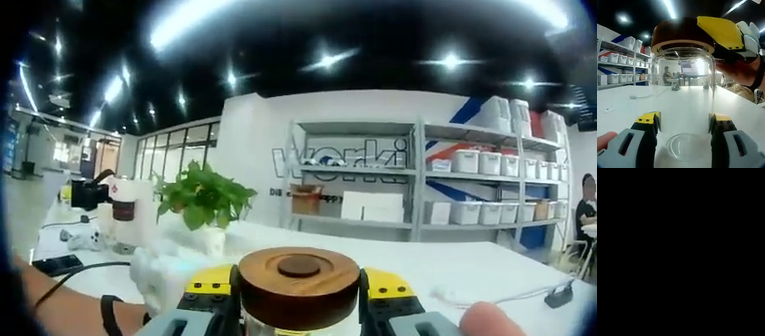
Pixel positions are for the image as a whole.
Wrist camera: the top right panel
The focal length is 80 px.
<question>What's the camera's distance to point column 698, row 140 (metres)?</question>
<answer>Somewhere near 0.116 m.</answer>
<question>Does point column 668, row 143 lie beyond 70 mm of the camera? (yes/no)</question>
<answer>yes</answer>
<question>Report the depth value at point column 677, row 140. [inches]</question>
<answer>Approximately 4.8 in.</answer>
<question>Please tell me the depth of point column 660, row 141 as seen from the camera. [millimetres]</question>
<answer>Somewhere near 117 mm.</answer>
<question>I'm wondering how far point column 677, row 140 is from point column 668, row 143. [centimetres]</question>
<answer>Somewhere around 2.0 cm.</answer>
